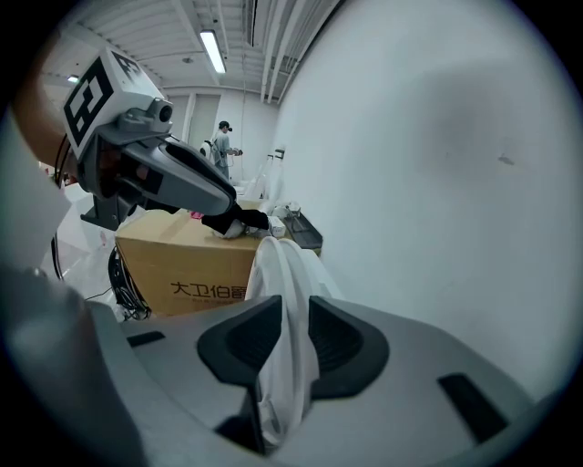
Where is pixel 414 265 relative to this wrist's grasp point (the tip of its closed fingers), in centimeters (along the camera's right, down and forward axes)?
(23.0, 1.4, 9.8)

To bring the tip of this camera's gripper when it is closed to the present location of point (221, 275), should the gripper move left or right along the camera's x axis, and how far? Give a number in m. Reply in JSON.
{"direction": "left", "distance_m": 0.268}

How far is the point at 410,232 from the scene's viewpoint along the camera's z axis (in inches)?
8.75

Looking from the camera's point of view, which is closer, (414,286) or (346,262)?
(414,286)

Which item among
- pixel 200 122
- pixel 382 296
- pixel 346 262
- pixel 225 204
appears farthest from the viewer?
pixel 200 122

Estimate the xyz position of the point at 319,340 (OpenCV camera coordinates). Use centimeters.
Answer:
(1.9, 8.5, 8.9)

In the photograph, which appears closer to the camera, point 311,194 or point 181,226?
point 181,226

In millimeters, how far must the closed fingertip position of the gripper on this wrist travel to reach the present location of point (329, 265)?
388

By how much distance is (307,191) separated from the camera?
2.463 ft

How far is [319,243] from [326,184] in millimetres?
247

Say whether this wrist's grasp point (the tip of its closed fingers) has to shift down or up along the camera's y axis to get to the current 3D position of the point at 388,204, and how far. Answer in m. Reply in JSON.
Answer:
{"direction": "up", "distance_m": 0.111}

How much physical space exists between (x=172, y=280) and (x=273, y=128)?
3848 millimetres

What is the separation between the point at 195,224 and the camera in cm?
50.8

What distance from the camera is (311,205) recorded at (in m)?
0.683

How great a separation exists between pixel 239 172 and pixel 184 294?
361.0 cm

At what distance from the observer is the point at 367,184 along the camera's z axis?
346mm

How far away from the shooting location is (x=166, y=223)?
0.452 metres

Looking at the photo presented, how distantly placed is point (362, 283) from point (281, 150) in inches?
67.19

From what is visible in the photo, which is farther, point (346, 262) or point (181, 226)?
point (181, 226)

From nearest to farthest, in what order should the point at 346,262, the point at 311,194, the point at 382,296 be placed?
the point at 382,296
the point at 346,262
the point at 311,194

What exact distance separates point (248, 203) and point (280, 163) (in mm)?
1006

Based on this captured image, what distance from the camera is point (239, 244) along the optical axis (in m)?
0.457

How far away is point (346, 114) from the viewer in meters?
0.447

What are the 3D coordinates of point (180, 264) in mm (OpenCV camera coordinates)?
(-412, 126, 406)

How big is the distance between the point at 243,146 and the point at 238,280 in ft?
12.184

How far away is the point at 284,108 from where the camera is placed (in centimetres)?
211.2

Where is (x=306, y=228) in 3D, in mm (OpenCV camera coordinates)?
(56, -8, 644)
